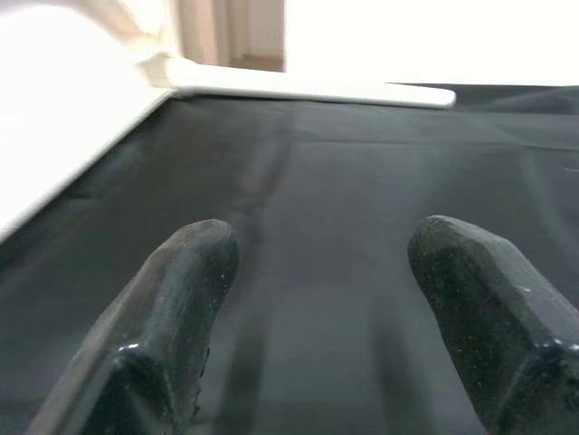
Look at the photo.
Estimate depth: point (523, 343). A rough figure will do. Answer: 2 inches
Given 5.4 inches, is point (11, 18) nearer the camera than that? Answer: no
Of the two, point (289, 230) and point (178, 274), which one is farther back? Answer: point (289, 230)
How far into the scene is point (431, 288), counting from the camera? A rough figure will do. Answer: 4 inches
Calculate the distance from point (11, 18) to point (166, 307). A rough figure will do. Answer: 9 inches
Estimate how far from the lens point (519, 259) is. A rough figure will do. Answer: 3 inches
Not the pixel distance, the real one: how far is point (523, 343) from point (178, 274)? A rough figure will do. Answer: 2 inches
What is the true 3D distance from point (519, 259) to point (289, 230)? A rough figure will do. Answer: 7 inches
